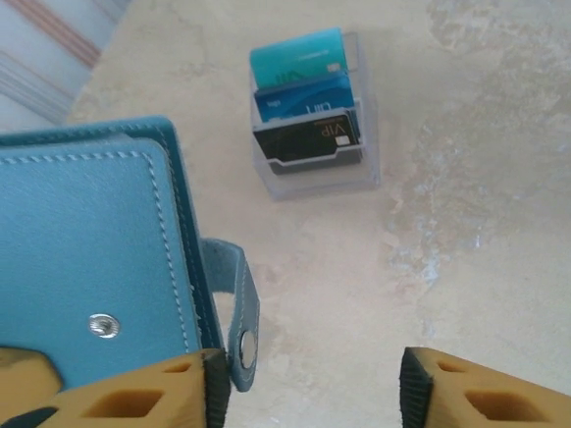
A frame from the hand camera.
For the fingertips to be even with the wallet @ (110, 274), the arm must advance 0.021 meters.
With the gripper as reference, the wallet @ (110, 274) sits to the left.
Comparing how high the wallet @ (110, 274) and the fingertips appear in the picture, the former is higher.
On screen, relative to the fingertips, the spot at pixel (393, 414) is lower.
